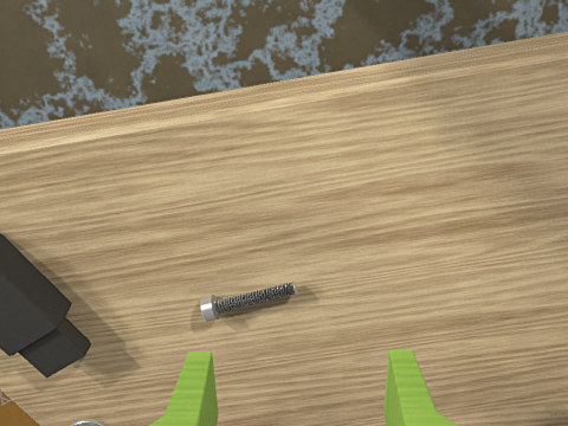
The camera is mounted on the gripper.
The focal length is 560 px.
(1) Along the viewing direction, how far away is point (136, 217)? Round it. Write numbers in words.
Solution: twenty centimetres
(2) I'm trying to figure out how much farther back point (153, 44) is than point (0, 250). Any idea? Round it. Write numbers in words.
Solution: seventy-one centimetres
(3) Depth estimate for the bolt at (241, 299), please. Round it. Write numbers in words.
Solution: twenty-one centimetres
(4) From where this photo was taken, how far away is the plug at (8, 301)? Round it. Write numbers in words.
Solution: twenty centimetres
(5) The plug at (8, 301) is how far from the bolt at (241, 299)? Round it. Write numbers in words.
Solution: eight centimetres
(6) For point (208, 36) and point (46, 147), how much farther from the camera is the first? Round it. Write numbers in words.
Solution: seventy-one centimetres
